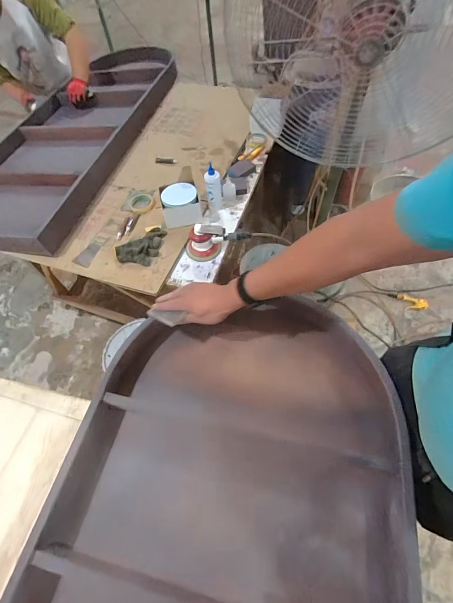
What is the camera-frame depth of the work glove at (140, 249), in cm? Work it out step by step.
Edge pixels: (116, 258), (166, 233)
Actual span across the view ~ 19.6 cm
Apparent span = sqrt((166 - 116)**2 + (258 - 233)**2) = 56 px
Focal length ~ 300 px
Distance from the camera = focal length * actual span / apparent span = 300 * 19.6 / 56 = 105.0 cm
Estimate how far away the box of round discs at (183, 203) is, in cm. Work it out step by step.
Edge pixels: (177, 182), (185, 226)
Actual span across the view ~ 16.4 cm
Apparent span = sqrt((185 - 177)**2 + (226 - 182)**2) = 45 px
Distance from the camera = focal length * actual span / apparent span = 300 * 16.4 / 45 = 109.3 cm
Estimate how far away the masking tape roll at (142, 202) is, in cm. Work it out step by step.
Edge pixels: (130, 203), (155, 203)
Actual span across the view ~ 9.6 cm
Apparent span = 155 - 130 = 25 px
Distance from the camera = focal length * actual span / apparent span = 300 * 9.6 / 25 = 115.2 cm
